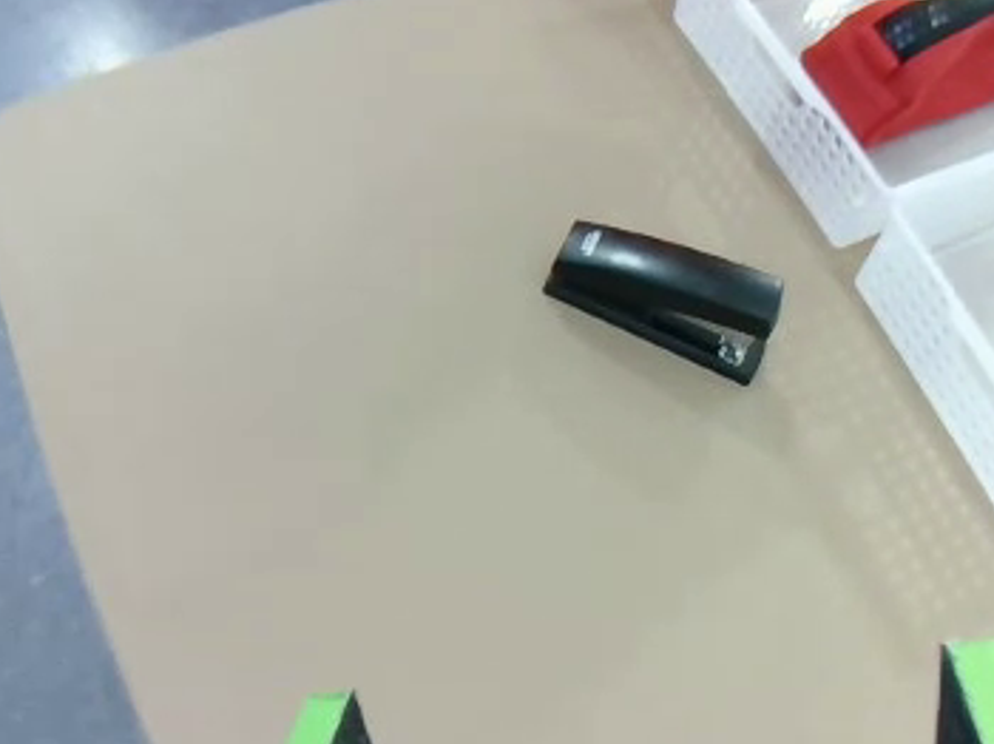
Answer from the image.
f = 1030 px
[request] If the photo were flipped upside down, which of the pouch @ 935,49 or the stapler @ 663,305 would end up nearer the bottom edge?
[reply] the pouch
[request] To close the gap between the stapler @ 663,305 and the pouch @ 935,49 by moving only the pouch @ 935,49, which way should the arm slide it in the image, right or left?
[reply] left
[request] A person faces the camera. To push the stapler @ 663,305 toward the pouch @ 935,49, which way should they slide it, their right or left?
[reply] left
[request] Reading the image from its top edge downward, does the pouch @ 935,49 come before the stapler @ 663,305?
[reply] yes
